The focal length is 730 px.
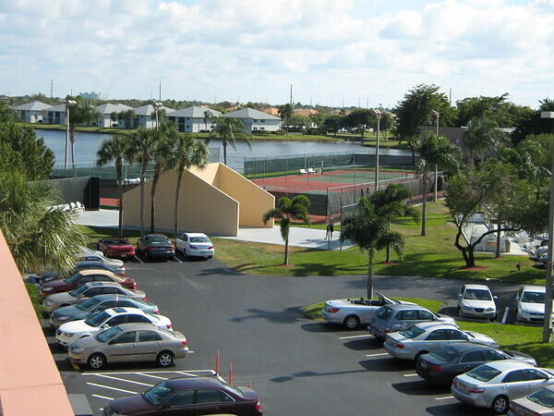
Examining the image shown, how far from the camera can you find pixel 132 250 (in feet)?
117

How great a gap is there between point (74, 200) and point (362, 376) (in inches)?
1373

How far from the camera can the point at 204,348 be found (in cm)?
2227

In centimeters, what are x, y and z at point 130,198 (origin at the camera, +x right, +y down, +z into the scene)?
(-895, -59, 4478)

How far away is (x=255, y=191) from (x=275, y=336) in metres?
22.4

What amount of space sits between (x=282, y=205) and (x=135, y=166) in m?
21.4

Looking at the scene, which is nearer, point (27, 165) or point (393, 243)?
point (393, 243)

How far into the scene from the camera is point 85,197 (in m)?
51.2

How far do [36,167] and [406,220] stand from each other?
25.8 metres

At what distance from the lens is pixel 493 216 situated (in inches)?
1483

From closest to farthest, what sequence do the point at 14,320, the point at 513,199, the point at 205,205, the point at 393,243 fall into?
the point at 14,320
the point at 393,243
the point at 513,199
the point at 205,205

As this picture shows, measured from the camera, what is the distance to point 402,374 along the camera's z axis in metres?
20.3

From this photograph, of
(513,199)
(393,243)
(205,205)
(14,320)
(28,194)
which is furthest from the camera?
(205,205)

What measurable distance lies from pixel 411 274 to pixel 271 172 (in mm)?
43145

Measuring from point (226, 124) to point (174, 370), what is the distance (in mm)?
53752

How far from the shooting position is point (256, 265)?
3612 cm

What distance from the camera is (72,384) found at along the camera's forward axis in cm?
1802

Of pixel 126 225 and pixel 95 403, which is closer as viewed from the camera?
pixel 95 403

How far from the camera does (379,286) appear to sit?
33.2 meters

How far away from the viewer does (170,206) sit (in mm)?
43812

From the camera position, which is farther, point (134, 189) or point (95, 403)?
point (134, 189)

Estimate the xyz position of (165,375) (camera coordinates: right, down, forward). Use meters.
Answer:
(-2.93, 4.41, 19.28)

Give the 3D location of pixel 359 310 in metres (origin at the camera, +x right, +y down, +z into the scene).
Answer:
(2.85, 3.52, 25.23)
